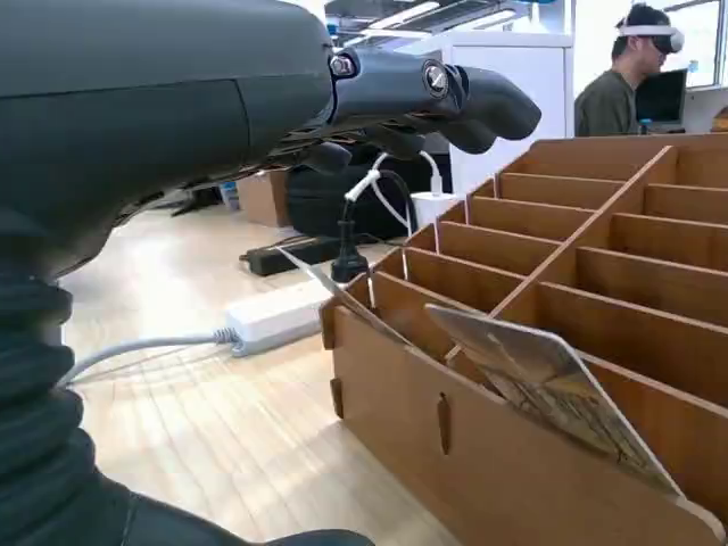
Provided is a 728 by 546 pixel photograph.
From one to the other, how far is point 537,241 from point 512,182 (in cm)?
7.9

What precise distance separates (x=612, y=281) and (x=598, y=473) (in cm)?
8.7

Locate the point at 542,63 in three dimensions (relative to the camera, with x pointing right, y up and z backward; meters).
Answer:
(0.208, 0.245, -0.551)

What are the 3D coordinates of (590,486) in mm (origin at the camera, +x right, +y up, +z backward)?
(58, -54, -118)

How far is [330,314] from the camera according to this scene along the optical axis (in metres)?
0.26

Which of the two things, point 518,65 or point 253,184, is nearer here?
point 518,65

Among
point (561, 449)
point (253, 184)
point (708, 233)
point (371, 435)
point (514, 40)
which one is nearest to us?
point (561, 449)

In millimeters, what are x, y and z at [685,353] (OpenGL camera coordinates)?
(97, -24, -137)

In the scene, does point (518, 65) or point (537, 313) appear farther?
point (518, 65)

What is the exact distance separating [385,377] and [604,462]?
0.369 feet

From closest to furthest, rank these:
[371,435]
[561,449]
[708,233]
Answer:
[561,449]
[708,233]
[371,435]

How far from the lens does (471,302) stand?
225 mm

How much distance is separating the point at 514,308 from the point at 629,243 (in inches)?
2.39

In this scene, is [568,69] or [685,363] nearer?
[685,363]

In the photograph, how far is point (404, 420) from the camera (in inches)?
8.10

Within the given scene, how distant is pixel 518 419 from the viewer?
13.8 centimetres

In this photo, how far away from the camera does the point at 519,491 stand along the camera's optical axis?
0.477 feet

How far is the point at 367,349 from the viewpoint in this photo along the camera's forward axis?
22.3 centimetres

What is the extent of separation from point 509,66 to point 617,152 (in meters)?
0.34

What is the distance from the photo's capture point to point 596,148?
25.0 centimetres

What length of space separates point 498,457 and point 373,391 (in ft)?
0.28

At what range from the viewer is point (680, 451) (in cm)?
11.6

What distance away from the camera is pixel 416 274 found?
261 mm
